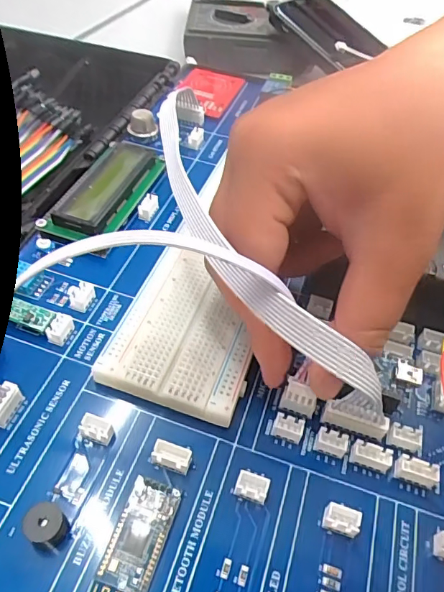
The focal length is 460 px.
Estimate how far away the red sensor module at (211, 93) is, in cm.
33.0
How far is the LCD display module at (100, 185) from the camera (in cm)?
24.1
